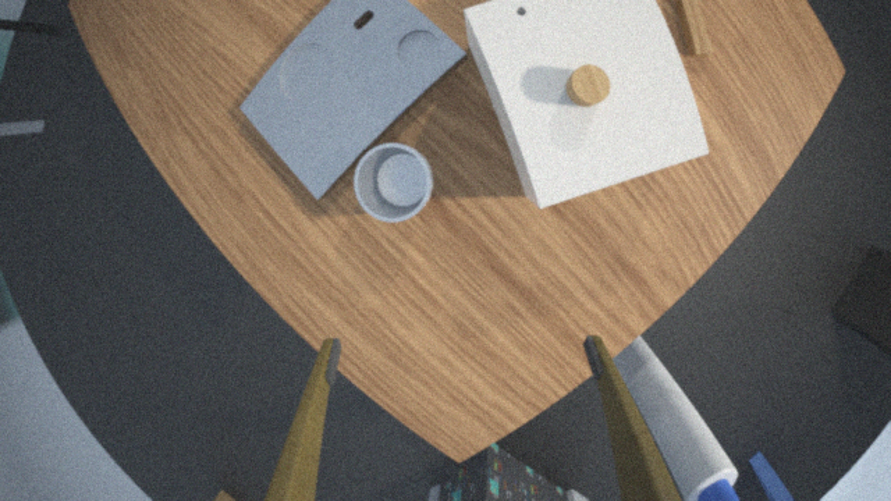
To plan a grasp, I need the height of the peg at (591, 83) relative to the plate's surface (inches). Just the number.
0.6
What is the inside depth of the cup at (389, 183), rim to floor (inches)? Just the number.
1.4
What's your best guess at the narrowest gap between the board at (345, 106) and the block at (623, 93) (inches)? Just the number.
0.2
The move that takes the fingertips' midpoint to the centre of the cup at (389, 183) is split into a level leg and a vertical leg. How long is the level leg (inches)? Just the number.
3.0
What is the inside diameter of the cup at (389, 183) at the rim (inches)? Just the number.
2.0
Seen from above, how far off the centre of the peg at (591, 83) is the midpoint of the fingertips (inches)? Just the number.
5.1
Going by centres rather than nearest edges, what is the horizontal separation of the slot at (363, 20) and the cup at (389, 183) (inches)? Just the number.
5.4
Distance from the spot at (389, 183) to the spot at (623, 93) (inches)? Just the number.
7.3
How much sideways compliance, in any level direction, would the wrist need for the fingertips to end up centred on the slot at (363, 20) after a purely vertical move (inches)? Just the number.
8.1
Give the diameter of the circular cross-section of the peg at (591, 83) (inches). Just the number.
0.9
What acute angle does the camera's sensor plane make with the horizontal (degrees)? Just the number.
16
